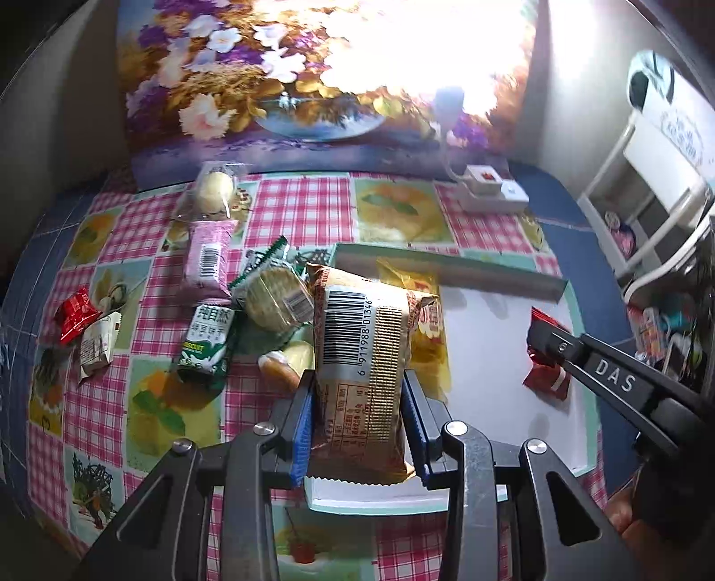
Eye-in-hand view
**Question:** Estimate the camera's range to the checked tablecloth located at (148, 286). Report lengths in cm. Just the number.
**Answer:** 25.1

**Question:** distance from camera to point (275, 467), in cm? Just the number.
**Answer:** 6.4

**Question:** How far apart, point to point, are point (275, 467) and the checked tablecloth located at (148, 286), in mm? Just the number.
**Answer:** 296

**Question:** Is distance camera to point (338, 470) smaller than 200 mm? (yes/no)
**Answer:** yes

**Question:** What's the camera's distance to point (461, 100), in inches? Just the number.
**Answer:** 8.1

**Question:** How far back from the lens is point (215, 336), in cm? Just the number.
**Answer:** 21.0

